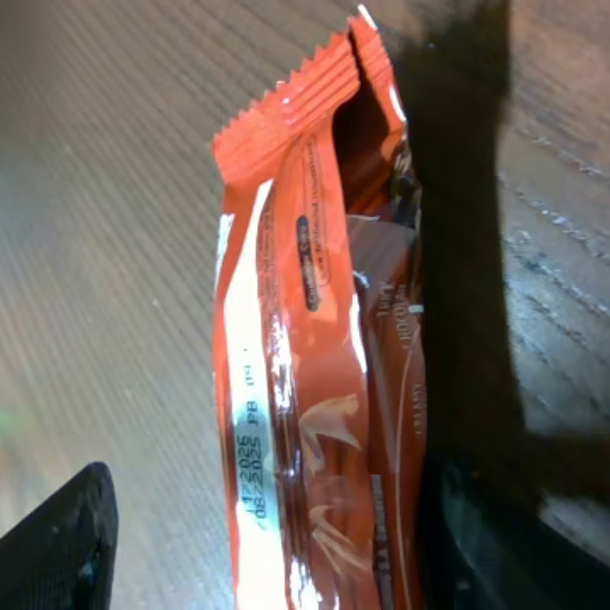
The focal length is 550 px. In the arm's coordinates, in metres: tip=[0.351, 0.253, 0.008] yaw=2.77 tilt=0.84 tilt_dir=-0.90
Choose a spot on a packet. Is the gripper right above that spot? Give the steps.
Packet: at (316, 404)
Going straight down, the gripper lands at: (258, 504)
Error right in the image ≈ 0.015 m
Error up in the image ≈ 0.021 m
Image right, in the arm's axes = (cos(yaw), sin(yaw)) = (cos(2.77), sin(2.77)) = (-0.932, 0.363)
Image up, in the arm's axes = (-sin(yaw), cos(yaw)) = (-0.363, -0.932)
Move = error right × image right + error up × image up = 0.015 × (-0.932, 0.363) + 0.021 × (-0.363, -0.932) = (-0.022, -0.014) m
New position = tip + move = (0.351, 0.253) + (-0.022, -0.014) = (0.329, 0.239) m
Distance to move = √((-0.022)² + (-0.014)²) = 0.026 m
Lined up (within 0.02 m)? 0.026 ≥ 0.02, so no
